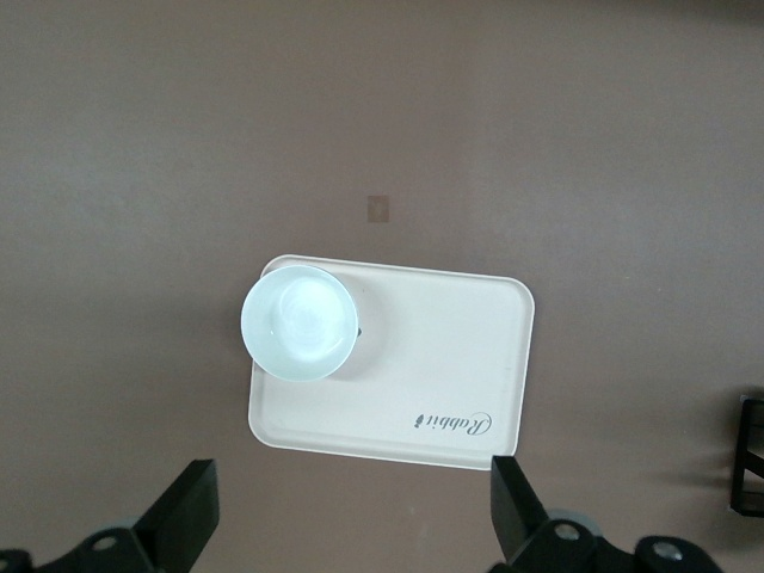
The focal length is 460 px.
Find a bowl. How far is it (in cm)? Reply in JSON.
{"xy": [299, 310], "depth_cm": 50.5}
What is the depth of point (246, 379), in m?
0.530
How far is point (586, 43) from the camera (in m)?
0.500
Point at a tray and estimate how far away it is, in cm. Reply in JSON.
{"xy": [427, 388], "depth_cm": 52.5}
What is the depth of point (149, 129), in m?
0.514
